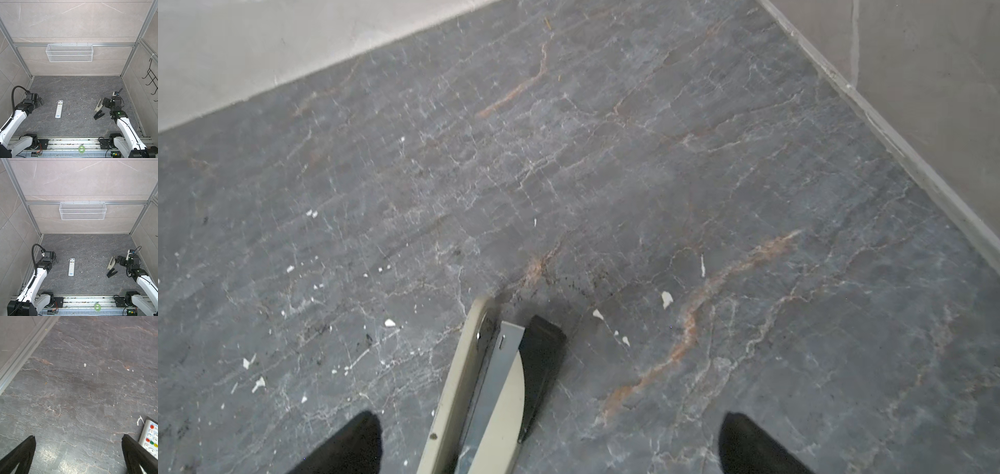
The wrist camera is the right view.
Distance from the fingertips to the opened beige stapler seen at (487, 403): 12.3 centimeters.
